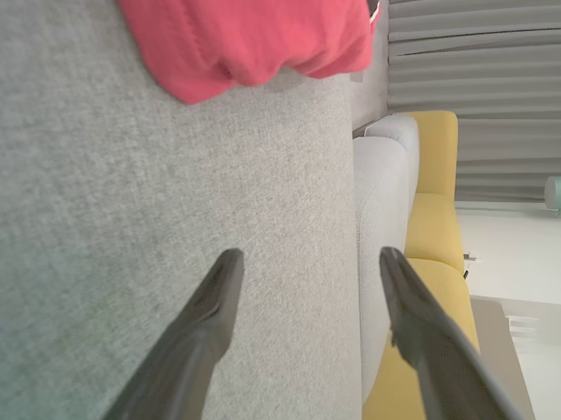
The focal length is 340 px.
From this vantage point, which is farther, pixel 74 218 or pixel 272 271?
pixel 272 271

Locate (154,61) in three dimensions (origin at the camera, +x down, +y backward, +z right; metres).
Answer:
(-0.042, -0.102, -0.035)

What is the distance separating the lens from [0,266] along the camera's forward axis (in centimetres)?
7.6

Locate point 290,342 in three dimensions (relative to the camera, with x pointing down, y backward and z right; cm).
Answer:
(7.8, -19.7, 0.6)

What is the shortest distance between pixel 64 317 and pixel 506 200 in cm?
402.7

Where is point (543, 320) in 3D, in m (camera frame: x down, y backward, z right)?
(0.610, -1.713, 1.455)

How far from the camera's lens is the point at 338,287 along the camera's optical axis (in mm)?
291

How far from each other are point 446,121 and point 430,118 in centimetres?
12.7

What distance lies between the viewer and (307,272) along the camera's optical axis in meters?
0.22

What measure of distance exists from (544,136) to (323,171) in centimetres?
379.6

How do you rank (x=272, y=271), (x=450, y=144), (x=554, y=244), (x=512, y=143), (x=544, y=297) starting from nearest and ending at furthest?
(x=272, y=271), (x=544, y=297), (x=554, y=244), (x=450, y=144), (x=512, y=143)

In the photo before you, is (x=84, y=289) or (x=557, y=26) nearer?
(x=84, y=289)

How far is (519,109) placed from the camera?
10.041ft

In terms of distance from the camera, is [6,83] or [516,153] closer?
[6,83]

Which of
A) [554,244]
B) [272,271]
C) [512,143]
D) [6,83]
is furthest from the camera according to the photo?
[512,143]

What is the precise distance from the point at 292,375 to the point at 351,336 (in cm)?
15.9

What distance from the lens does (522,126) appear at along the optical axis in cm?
309.1

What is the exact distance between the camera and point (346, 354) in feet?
1.07

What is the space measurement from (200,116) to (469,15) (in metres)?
3.77

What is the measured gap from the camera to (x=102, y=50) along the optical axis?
9.3cm

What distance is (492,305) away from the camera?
1.75m

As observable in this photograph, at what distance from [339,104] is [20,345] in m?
0.27

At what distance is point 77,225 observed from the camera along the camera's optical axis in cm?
9.0
